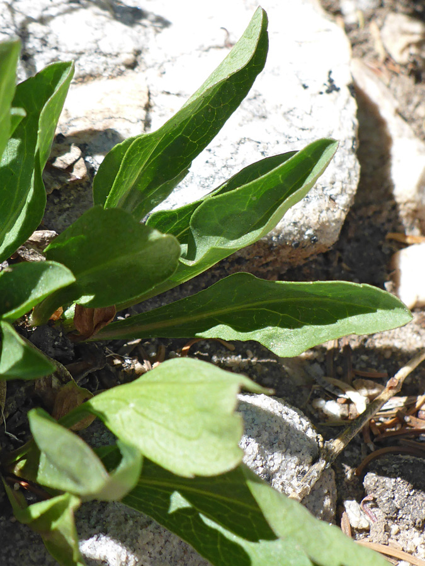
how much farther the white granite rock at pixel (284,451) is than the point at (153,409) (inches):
1.8
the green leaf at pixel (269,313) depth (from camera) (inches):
7.2
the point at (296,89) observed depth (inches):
9.2
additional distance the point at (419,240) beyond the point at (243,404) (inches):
2.2
